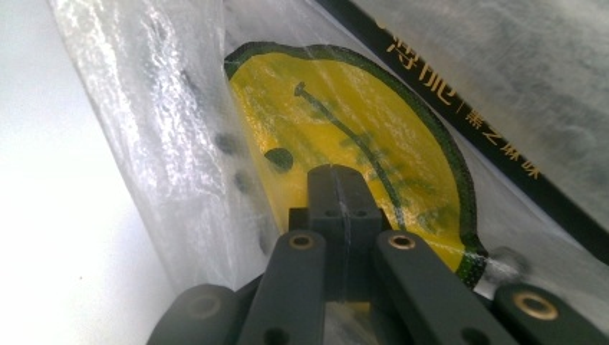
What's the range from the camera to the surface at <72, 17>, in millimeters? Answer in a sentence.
Relative to the camera, the surface at <72, 17> sits at a depth of 149 millimeters.
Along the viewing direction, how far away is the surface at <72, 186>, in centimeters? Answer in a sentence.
Looking through the camera, the surface at <72, 186> is about 11.8 centimeters away.
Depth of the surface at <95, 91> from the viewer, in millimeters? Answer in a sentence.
Measured from the camera, the surface at <95, 91> is 126 millimeters away.
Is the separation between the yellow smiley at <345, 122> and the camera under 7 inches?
yes
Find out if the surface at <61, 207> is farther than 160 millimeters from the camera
no
